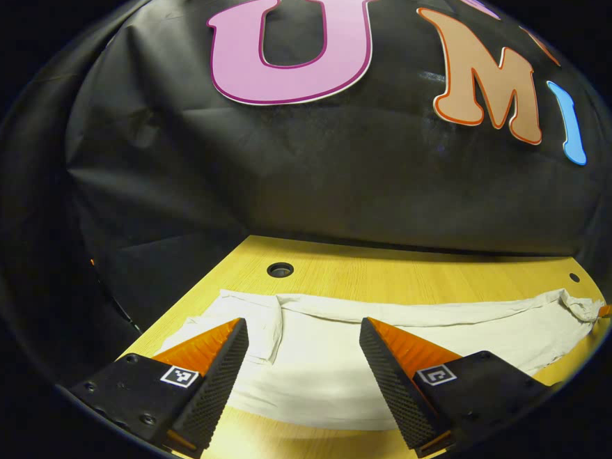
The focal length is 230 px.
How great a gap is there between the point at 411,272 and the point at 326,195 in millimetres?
250

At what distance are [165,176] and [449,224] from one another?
0.681m

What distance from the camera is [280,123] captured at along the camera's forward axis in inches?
14.78

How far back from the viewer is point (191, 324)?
11.43 inches

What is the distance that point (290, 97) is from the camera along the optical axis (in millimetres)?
329

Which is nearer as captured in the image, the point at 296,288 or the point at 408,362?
the point at 408,362

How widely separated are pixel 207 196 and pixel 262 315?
384 millimetres

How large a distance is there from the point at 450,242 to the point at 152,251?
2.473 ft

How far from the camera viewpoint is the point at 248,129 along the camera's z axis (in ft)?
1.292

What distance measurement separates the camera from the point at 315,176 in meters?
0.433

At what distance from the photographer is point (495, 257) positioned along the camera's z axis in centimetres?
40.4

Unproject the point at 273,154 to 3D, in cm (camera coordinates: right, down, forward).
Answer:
(-6.6, -17.1, 42.4)

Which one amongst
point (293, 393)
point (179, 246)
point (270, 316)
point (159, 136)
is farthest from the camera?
point (179, 246)

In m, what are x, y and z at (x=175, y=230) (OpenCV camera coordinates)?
(-0.349, 0.005, 0.523)

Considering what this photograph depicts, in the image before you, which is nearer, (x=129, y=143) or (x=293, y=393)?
(x=293, y=393)

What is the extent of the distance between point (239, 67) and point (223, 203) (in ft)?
1.232

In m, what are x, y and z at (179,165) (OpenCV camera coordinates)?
(-0.313, -0.179, 0.467)

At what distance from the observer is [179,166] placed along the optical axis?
0.468m

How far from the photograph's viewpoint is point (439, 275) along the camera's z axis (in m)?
0.381

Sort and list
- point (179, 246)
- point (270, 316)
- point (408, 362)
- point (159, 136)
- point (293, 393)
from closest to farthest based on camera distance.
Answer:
point (408, 362) < point (293, 393) < point (270, 316) < point (159, 136) < point (179, 246)

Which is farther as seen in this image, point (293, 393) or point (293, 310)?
point (293, 310)

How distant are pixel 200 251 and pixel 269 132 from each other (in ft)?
1.337

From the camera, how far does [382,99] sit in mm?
309
